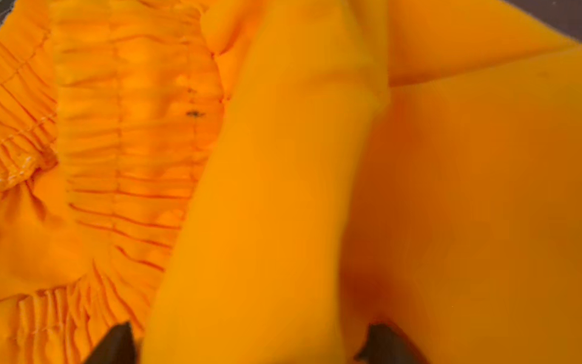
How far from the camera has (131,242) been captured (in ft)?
0.387

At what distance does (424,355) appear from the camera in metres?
0.100

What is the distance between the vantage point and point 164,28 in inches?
4.02

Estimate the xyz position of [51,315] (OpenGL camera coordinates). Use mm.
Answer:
(-83, -42, -141)

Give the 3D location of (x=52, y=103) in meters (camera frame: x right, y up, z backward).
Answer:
(-0.087, 0.027, -0.138)

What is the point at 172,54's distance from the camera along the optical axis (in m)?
0.101

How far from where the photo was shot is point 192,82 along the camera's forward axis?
10.5 cm

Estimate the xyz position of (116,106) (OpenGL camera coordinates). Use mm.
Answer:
(-46, 19, -102)

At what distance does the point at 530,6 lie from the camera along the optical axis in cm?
32.2

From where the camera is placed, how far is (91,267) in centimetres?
14.7

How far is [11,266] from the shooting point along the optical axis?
14.5 centimetres

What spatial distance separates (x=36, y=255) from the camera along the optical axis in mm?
148
